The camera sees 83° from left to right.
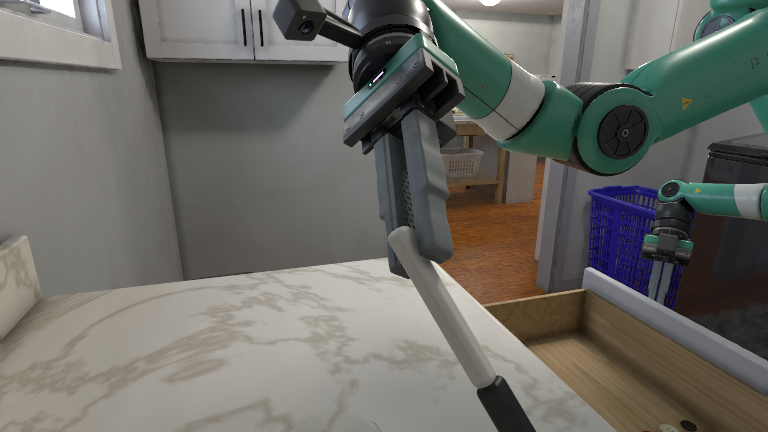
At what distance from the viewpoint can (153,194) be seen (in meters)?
1.524

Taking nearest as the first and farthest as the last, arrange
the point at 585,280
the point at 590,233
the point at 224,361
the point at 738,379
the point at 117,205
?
the point at 224,361, the point at 738,379, the point at 585,280, the point at 117,205, the point at 590,233

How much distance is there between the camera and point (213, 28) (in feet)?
4.891

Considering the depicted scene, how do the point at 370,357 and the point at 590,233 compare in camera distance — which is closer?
the point at 370,357

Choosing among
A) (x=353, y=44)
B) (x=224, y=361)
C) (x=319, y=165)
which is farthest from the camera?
(x=319, y=165)

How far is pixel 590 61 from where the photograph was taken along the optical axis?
2265mm

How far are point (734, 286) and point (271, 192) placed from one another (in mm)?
1919

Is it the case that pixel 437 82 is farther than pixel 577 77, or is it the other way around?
pixel 577 77

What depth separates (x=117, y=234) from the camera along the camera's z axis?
1.090 meters

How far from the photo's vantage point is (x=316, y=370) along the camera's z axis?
48.8 centimetres

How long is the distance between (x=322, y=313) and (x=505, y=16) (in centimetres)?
721.4

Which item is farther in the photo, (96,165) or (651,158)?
(651,158)

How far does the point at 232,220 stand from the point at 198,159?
30.3 centimetres

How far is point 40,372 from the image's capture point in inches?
19.01

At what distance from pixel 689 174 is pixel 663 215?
2.224 metres

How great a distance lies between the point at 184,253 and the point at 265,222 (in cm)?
37.6

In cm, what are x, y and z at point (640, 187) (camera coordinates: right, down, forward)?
(148.8, -16.5, 251.8)

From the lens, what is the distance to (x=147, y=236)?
138.9cm

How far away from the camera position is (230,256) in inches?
78.92

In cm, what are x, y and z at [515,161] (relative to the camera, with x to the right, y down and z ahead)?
(136.3, -56.5, 450.0)

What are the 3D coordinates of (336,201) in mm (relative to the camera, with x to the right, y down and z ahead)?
(-228, -70, 2082)

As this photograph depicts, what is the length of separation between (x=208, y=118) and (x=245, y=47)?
0.419 metres

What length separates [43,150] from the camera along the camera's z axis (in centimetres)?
73.5
